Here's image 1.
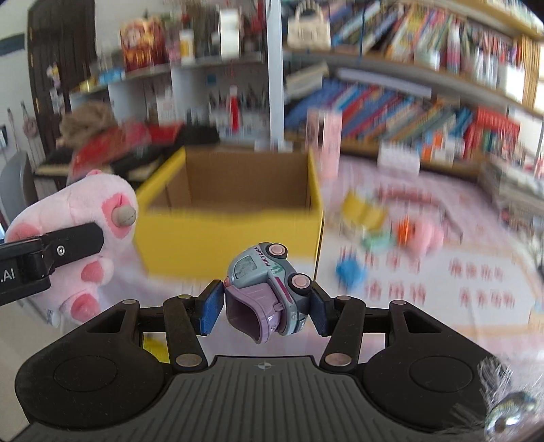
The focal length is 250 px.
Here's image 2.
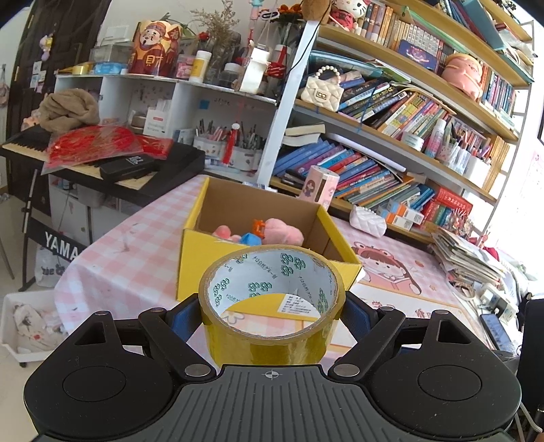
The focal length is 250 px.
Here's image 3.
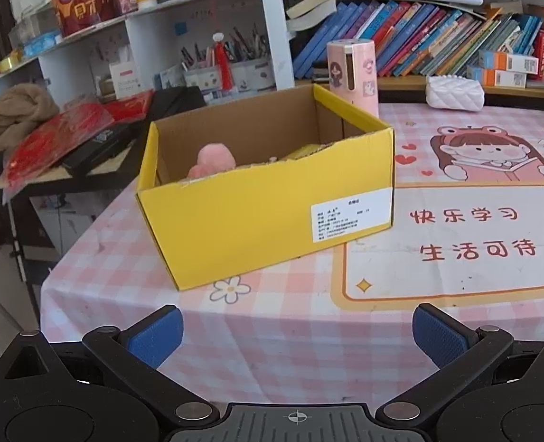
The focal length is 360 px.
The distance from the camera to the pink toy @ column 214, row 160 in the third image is 40.5 cm.
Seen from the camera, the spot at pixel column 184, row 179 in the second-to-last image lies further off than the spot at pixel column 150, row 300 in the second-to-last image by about 40.6 cm.
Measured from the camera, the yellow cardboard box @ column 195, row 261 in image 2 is 29.0 cm away.
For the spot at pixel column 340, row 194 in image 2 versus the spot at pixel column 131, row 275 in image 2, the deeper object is the spot at pixel column 340, row 194 in image 2.
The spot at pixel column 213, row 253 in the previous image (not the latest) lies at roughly 28.8 cm from the camera.
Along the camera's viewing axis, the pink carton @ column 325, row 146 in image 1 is 51.9 cm out.
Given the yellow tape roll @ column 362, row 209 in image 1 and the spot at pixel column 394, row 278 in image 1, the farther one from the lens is the yellow tape roll @ column 362, row 209 in image 1.
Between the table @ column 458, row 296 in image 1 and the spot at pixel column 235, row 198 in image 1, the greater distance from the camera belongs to the spot at pixel column 235, row 198 in image 1.
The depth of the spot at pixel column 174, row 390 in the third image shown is 6.8 cm.
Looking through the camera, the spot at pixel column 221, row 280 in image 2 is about 14.4 cm away.
